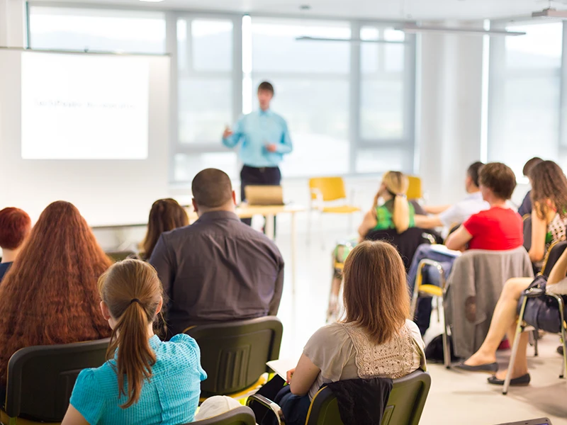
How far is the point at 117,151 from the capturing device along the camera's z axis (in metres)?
5.95

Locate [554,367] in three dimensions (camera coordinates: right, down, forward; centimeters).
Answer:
(165, 94, 418)

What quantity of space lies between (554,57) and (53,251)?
7.98m

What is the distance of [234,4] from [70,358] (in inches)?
257

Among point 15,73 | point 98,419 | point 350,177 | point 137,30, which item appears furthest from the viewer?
point 350,177

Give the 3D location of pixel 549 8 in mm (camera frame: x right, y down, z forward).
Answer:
(2298, -1760, 5930)

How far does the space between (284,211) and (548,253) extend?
2.39 metres

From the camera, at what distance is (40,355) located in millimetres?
2238

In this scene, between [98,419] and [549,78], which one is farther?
[549,78]

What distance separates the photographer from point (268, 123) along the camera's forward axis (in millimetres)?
7207

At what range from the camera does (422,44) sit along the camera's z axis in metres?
9.97

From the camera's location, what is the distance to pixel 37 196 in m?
5.75

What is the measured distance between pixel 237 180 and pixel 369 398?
720 cm

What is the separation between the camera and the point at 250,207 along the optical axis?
5699 mm

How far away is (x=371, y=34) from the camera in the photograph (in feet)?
32.1

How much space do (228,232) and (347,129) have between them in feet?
23.3

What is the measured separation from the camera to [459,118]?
995 cm

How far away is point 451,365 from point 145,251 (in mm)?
2068

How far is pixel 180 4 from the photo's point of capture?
805 cm

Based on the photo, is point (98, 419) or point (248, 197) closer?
point (98, 419)

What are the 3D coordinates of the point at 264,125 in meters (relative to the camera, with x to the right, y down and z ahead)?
(-0.20, -0.91, 7.20)

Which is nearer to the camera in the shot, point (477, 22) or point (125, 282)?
point (125, 282)

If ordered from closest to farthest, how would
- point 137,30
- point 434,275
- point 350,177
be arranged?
1. point 434,275
2. point 137,30
3. point 350,177
